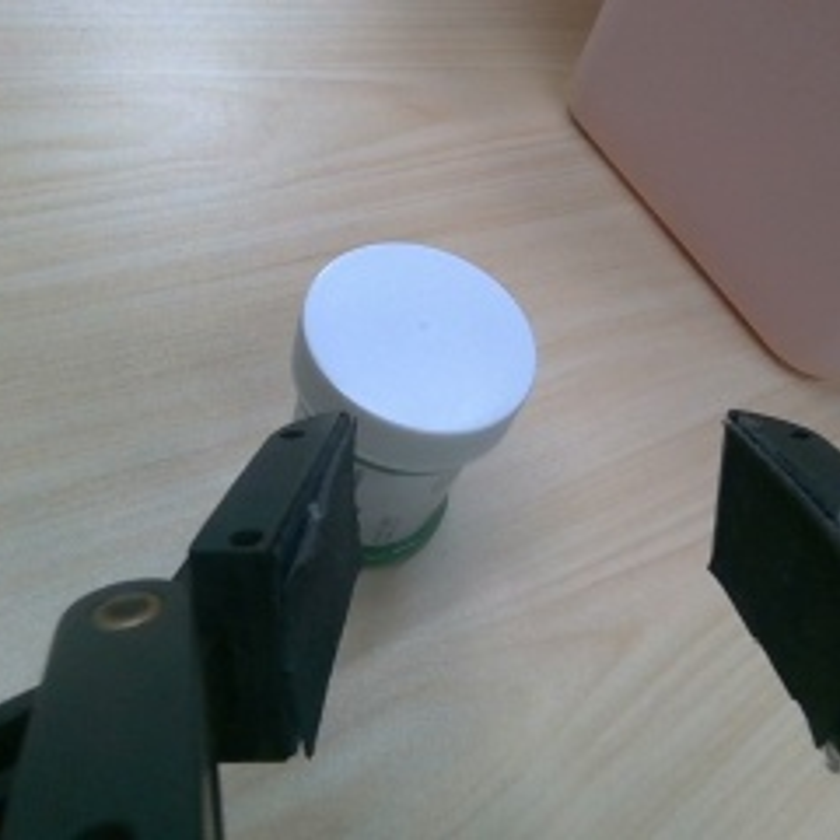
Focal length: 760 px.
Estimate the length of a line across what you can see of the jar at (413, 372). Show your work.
Real span ≈ 4.1 cm
Edge pixels: (358, 251), (459, 470)
Apparent span = √((459 - 358)² + (470 - 251)²) = 241 px
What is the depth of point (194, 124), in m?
0.21
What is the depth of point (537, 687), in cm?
15.6
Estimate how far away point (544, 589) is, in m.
0.17
